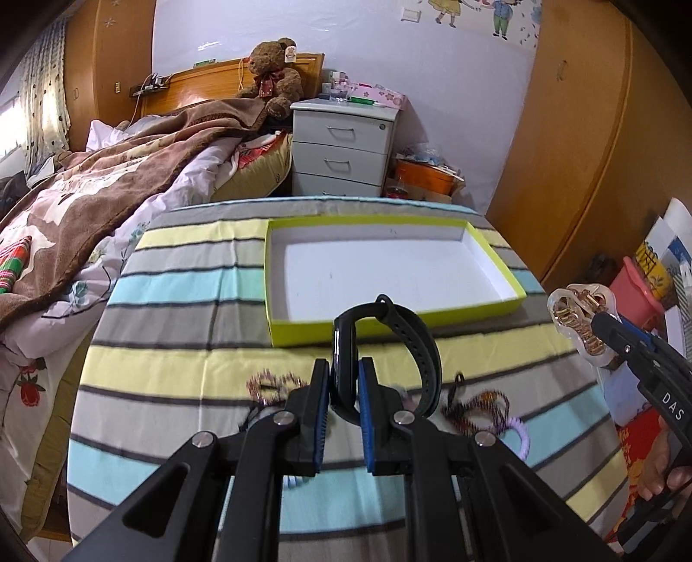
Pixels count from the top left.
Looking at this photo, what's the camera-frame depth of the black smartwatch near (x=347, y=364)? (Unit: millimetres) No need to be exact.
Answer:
The scene depth at the black smartwatch near (x=347, y=364) is 116 millimetres.
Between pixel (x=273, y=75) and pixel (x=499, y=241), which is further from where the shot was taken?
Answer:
Comparing pixel (x=499, y=241) with pixel (x=273, y=75), the object at greater depth is pixel (x=273, y=75).
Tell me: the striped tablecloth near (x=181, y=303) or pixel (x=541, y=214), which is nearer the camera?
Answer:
Looking at the striped tablecloth near (x=181, y=303) and pixel (x=541, y=214), the camera sits closer to the striped tablecloth near (x=181, y=303).
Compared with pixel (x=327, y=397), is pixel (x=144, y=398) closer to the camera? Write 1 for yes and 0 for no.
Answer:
0
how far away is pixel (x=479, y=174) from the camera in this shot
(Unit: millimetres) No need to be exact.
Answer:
Pixel (x=479, y=174) appears at a camera distance of 1222 millimetres.
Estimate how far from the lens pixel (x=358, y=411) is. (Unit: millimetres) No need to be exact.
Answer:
Along the camera's viewing axis, pixel (x=358, y=411) is 110 millimetres out.
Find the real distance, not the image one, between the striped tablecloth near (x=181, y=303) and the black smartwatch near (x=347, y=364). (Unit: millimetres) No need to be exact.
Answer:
From the striped tablecloth near (x=181, y=303) to the black smartwatch near (x=347, y=364) it is 206 millimetres.
